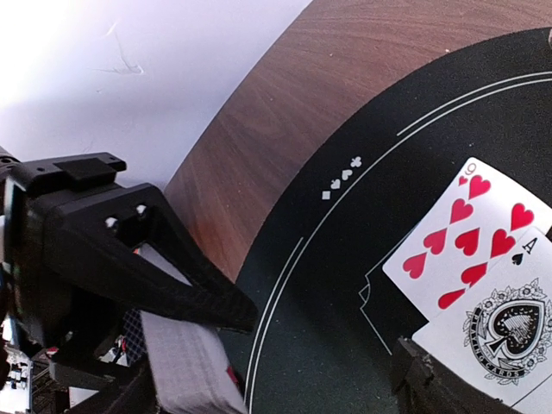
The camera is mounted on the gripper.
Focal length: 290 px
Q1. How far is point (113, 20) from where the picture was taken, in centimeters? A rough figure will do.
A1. Around 33 cm.

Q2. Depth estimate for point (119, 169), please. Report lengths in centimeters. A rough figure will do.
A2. 12 cm from the camera.

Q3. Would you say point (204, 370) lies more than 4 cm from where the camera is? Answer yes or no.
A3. Yes

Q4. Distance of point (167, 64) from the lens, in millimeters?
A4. That's 399 mm.

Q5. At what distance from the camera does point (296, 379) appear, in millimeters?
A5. Approximately 167 mm.

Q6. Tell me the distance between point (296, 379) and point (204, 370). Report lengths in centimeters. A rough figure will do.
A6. 12 cm

